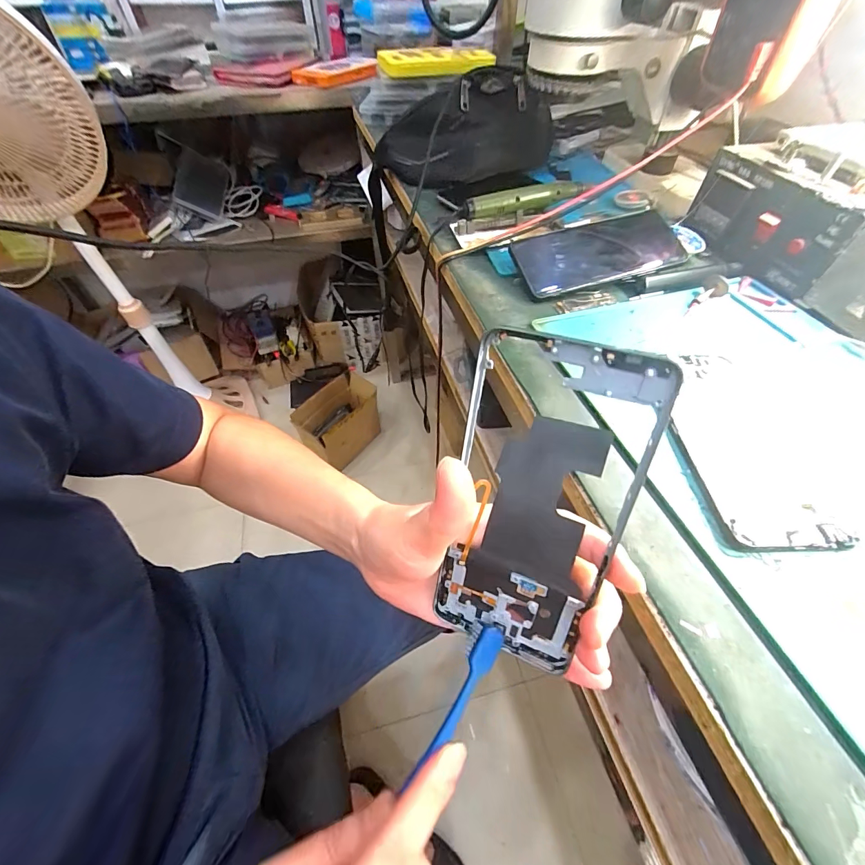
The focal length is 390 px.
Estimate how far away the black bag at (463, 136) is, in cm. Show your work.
Endpoints: (375, 148), (550, 110)
Real size ≈ 25.1 cm
Size in the image = sqrt((550 - 375)^2 + (148 - 110)^2) = 179 px
Depth = focal length * real size / size in the image = 390 * 25.1 / 179 = 54.7 cm
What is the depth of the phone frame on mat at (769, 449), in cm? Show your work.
Endpoints: (796, 349), (796, 551)
Real size ≈ 13.9 cm
Size in the image = 551 - 349 = 202 px
Depth = focal length * real size / size in the image = 390 * 13.9 / 202 = 26.8 cm
